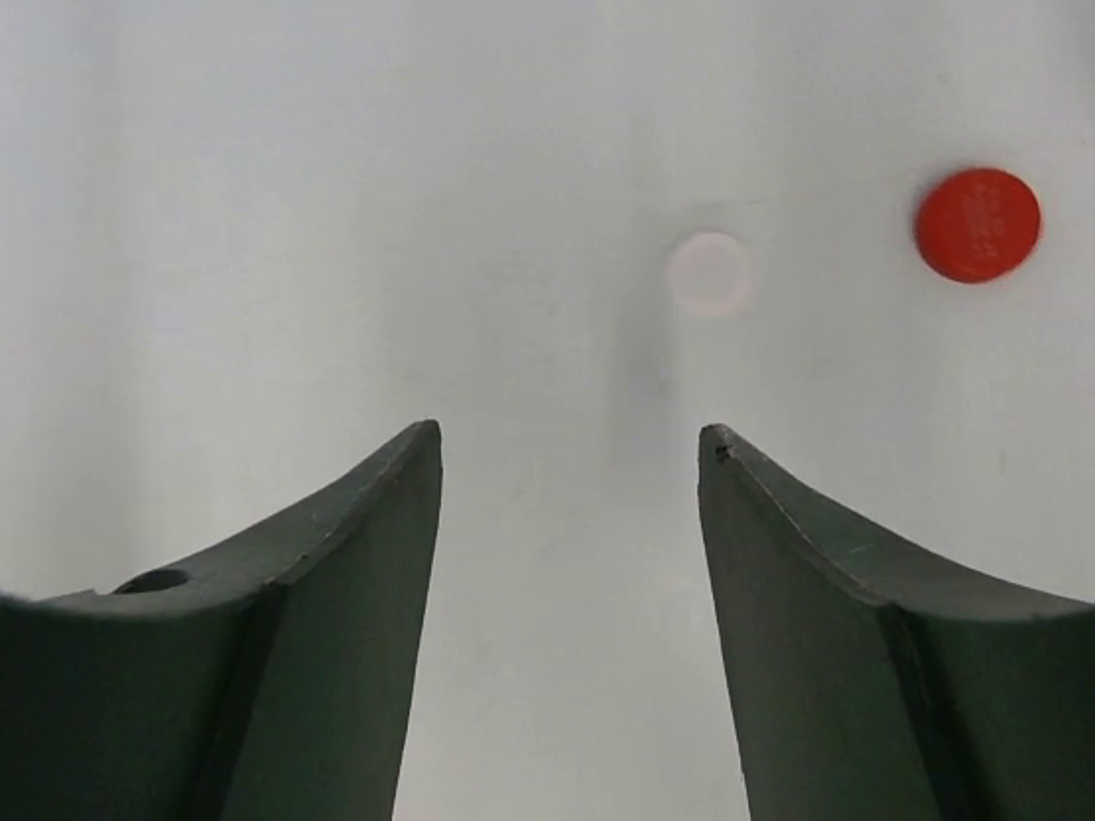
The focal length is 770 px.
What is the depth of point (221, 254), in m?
0.353
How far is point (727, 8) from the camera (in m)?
0.307
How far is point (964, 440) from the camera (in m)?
0.274
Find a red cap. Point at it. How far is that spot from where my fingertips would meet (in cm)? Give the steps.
Where the fingertips would meet: at (568, 440), depth ≈ 14.9 cm
Red cap: at (979, 225), depth ≈ 26.9 cm
Ahead = object depth − fingertip depth = 26.9 − 14.9 = 12.0 cm
Right of the fingertips ≈ 14.4 cm
Down from the fingertips ≈ -6.2 cm
Straight-line distance = √(ahead² + right² + down²) = √(12.0² + 14.4² + (-6.2)²) = 19.7 cm
